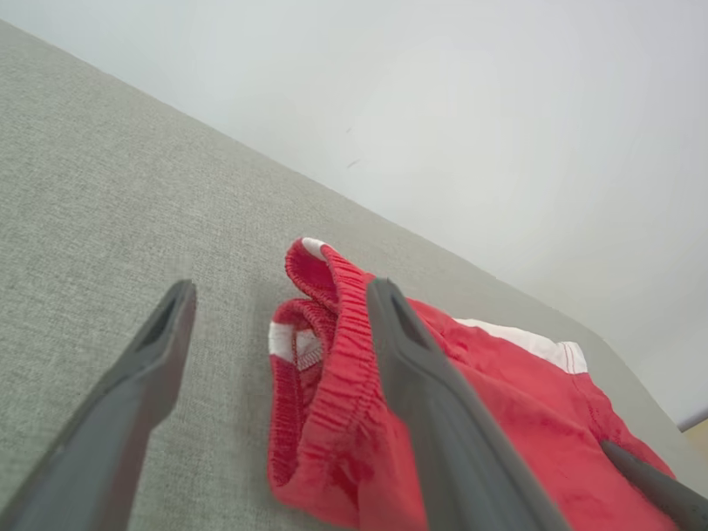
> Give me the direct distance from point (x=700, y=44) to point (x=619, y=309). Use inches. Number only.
19.3
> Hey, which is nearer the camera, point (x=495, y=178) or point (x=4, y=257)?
point (x=4, y=257)
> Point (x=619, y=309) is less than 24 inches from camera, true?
No
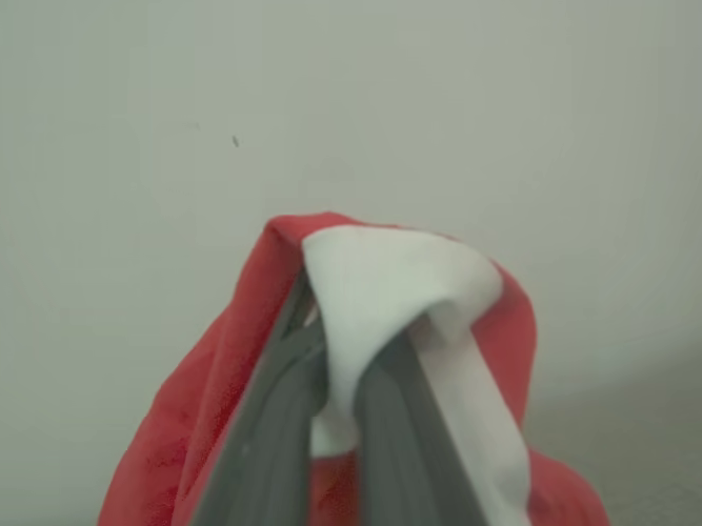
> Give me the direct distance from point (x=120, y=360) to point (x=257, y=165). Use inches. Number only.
8.5
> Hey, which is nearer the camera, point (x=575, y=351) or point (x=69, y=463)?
point (x=69, y=463)
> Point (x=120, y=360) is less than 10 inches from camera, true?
No
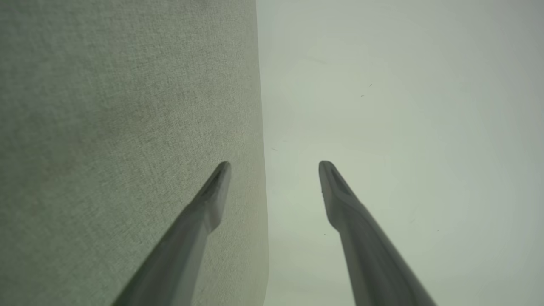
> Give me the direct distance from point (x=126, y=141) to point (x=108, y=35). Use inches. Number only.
2.3
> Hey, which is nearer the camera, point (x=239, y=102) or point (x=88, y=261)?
point (x=88, y=261)
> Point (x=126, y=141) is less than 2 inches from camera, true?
No
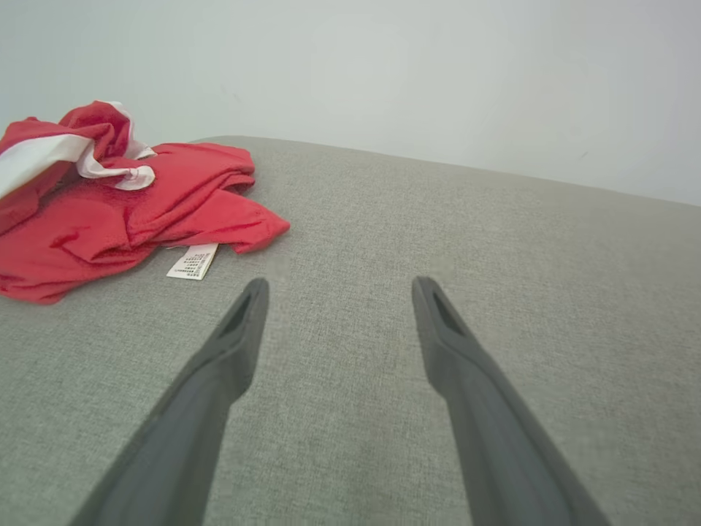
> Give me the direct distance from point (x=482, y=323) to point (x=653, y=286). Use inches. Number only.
5.9
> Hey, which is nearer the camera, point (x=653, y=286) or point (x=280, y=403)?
point (x=280, y=403)
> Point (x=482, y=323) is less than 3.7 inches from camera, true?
No
